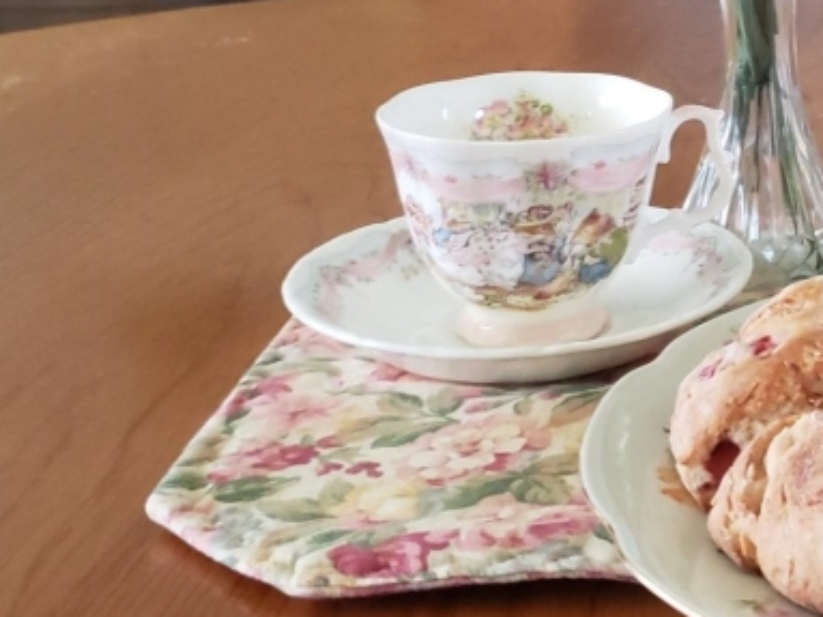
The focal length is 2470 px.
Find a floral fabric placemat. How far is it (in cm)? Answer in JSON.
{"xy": [405, 467], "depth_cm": 71.0}
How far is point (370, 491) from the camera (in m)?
0.70
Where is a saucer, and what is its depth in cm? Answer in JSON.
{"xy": [424, 312], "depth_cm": 81.1}
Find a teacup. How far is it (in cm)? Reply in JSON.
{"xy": [536, 192], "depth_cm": 76.7}
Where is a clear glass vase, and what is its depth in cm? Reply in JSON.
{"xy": [768, 74], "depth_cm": 85.5}
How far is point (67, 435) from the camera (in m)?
0.74
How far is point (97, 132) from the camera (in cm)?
106.1
